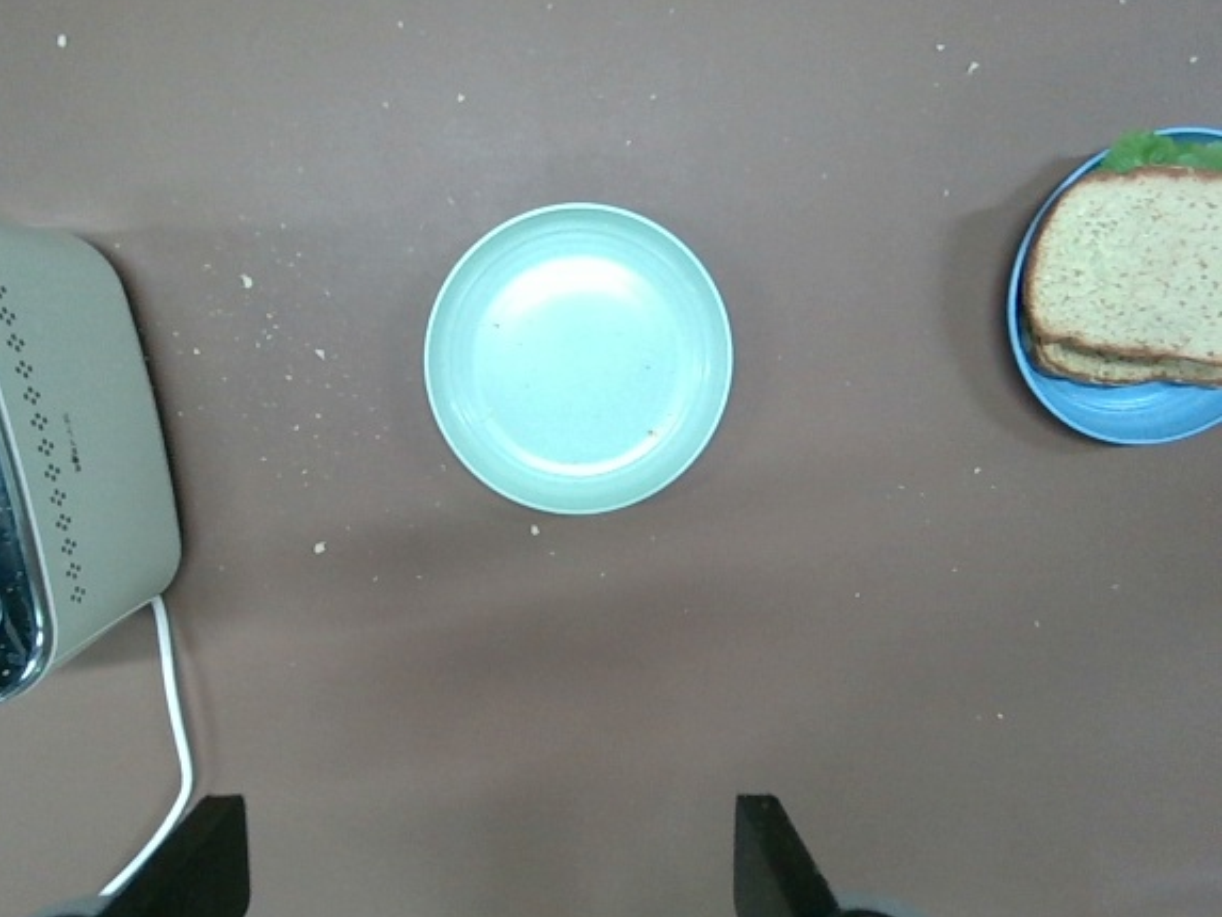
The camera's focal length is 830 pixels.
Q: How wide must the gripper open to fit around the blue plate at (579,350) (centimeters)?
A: approximately 19.8cm
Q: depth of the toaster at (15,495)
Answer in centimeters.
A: approximately 39.3cm
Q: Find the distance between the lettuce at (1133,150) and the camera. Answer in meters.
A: approximately 0.510m
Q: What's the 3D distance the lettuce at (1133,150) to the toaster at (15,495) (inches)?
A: approximately 26.3in
